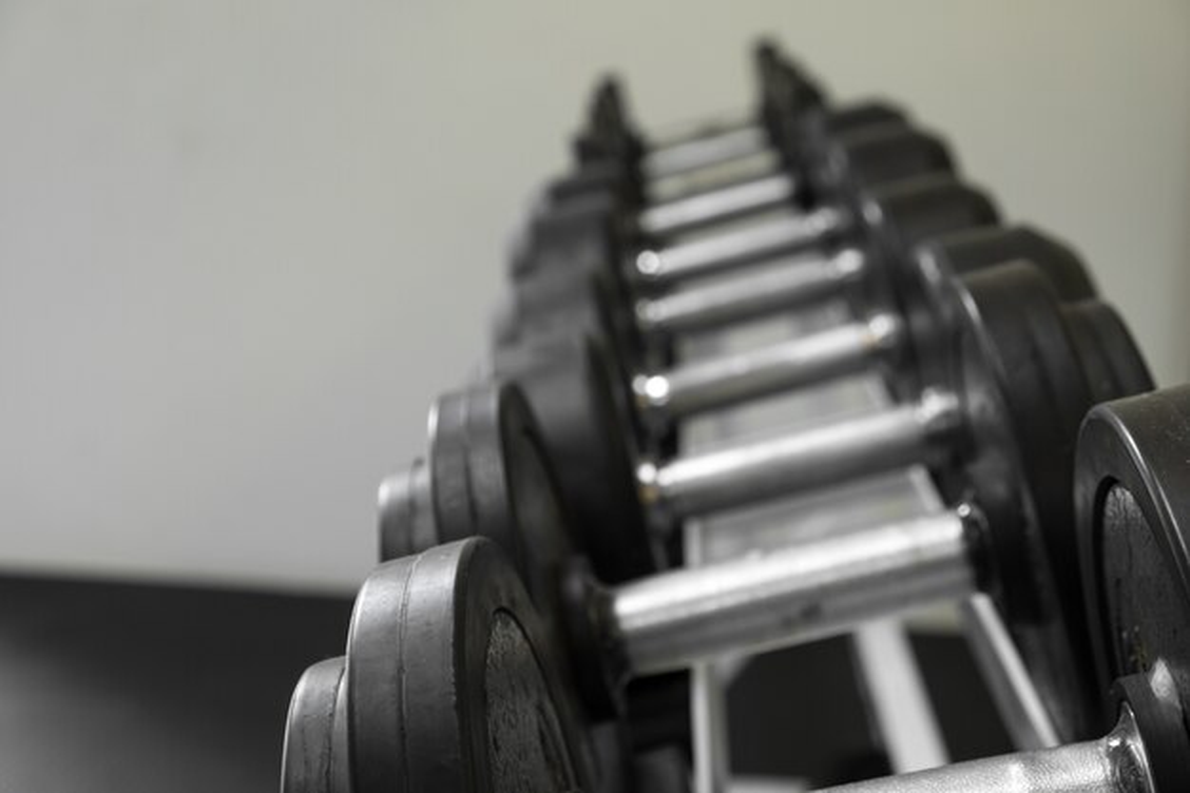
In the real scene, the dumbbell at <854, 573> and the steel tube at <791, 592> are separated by 2.4 cm, point to point.
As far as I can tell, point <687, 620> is 74.2 cm from the camera.
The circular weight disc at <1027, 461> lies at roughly 67.6 cm from the camera.
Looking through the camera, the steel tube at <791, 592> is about 73.3 cm away.
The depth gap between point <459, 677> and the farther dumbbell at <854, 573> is 18.8 cm.
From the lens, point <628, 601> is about 75.0 cm away.
